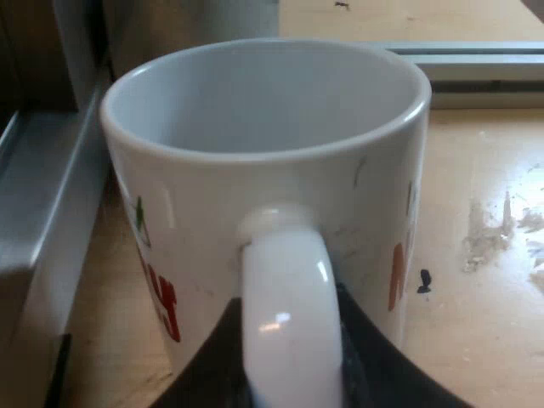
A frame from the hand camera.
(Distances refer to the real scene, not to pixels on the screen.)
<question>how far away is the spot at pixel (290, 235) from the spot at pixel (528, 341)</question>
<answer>about 13.9 cm</answer>
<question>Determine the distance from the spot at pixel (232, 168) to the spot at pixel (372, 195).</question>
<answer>about 3.2 cm</answer>
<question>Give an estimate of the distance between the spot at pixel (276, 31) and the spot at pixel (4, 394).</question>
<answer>about 18.0 cm</answer>
